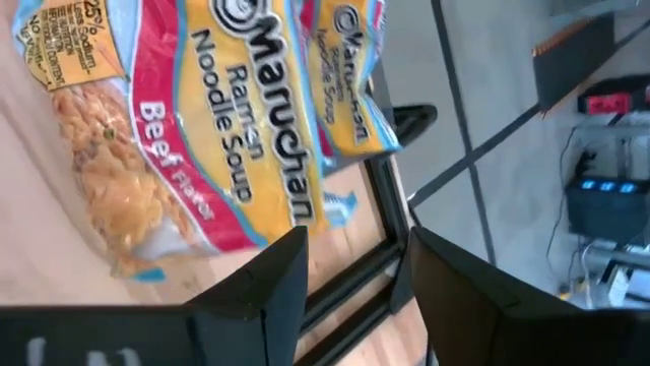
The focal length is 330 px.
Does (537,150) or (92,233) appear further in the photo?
(537,150)

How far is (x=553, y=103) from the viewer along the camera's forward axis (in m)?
2.354

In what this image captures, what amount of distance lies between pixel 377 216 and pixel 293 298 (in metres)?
0.295

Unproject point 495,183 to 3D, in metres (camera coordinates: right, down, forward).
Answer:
(1.003, -0.005, 1.986)

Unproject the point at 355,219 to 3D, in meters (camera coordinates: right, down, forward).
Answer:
(0.027, 0.038, 0.355)

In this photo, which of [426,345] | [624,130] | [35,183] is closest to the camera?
[35,183]

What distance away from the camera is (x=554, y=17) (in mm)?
2234

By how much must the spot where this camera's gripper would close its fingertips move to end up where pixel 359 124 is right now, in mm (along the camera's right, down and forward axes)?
(10, -62, 131)

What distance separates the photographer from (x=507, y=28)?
6.301ft

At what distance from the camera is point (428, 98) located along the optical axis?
1.563 meters

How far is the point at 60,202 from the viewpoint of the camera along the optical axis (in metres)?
0.209

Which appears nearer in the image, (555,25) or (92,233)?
(92,233)

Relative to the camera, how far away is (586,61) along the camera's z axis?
2.629 meters

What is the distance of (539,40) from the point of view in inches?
84.79

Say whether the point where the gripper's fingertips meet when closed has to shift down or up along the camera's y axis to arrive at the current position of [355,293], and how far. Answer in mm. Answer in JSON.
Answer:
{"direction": "down", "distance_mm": 95}

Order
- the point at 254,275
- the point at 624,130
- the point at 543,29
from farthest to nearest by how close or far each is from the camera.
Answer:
the point at 624,130, the point at 543,29, the point at 254,275

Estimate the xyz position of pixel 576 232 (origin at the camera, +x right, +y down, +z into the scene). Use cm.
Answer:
(210.7, 41.1, 277.4)

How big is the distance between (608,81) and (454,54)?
1985 millimetres

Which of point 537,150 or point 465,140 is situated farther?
point 537,150

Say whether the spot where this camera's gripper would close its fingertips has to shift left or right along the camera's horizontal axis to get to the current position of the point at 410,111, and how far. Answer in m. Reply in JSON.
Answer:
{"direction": "right", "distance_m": 0.070}

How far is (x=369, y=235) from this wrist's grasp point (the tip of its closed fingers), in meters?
0.262

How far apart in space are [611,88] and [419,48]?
82.26 inches

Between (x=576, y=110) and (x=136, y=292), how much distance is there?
3263 mm

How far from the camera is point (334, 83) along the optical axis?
0.235 metres

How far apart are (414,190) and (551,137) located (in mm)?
1542

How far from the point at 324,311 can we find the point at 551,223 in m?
2.840

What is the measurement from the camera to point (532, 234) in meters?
2.364
